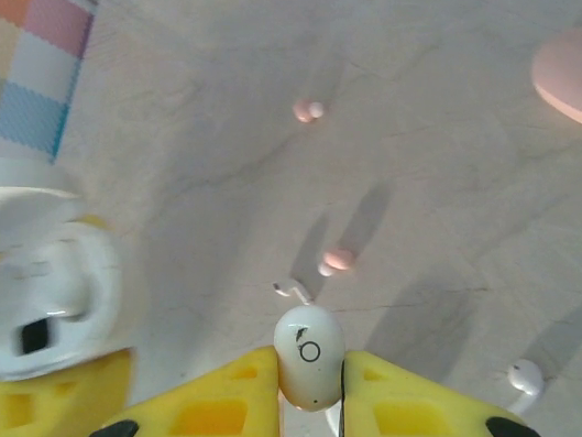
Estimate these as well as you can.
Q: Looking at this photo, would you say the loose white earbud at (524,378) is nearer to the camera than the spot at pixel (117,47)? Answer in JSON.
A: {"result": true}
